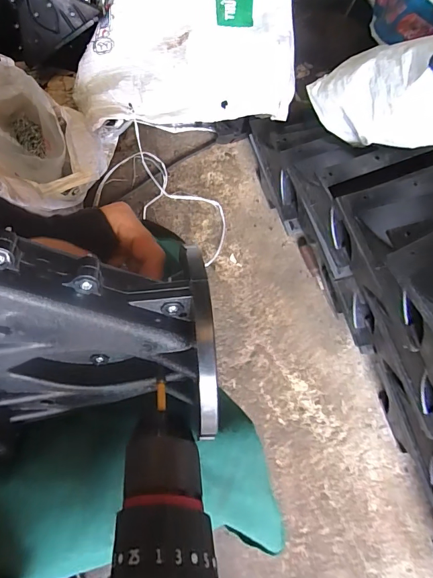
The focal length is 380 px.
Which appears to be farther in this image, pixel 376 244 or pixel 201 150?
pixel 201 150

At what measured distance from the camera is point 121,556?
0.192 meters

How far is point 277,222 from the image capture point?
830mm

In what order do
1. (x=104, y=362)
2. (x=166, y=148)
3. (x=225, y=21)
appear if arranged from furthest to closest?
(x=166, y=148)
(x=225, y=21)
(x=104, y=362)

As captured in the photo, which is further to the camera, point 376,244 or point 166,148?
point 166,148

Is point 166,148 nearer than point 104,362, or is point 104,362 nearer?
point 104,362

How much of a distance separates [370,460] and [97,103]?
0.845 m

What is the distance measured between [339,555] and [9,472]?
0.680m

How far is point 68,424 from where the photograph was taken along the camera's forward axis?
0.993ft

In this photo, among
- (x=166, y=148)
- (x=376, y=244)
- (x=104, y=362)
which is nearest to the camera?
(x=104, y=362)

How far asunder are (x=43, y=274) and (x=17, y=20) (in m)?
0.813

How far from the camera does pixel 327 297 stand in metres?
0.839

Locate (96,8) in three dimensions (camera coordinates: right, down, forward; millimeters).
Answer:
(-259, -620, 661)

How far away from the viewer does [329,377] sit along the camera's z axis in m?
0.837

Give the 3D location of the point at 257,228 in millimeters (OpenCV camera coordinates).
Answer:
(75, -149, 829)

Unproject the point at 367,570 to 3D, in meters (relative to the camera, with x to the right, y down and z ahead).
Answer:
(0.216, 0.415, 0.825)

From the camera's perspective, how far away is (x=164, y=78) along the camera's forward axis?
27.13 inches

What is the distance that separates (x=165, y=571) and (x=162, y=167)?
71.7 centimetres

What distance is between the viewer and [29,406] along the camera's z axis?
28.7 centimetres

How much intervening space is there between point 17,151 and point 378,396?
0.780 meters

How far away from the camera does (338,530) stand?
818 millimetres

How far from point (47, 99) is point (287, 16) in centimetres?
51.5

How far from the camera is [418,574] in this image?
0.843 meters
